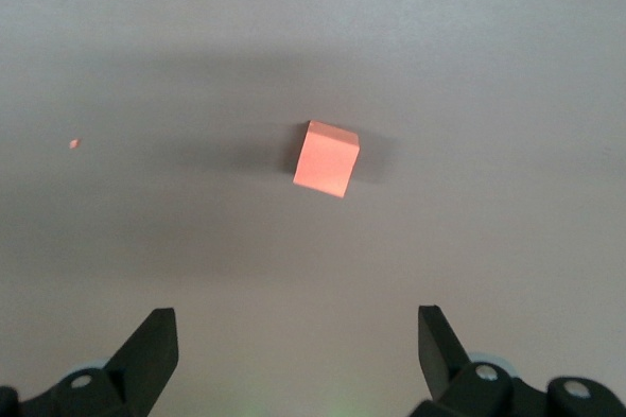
1. Required end-effector translation to the orange block? I need it in cm.
right: 1.9 cm / up: 4.4 cm / forward: 27.9 cm
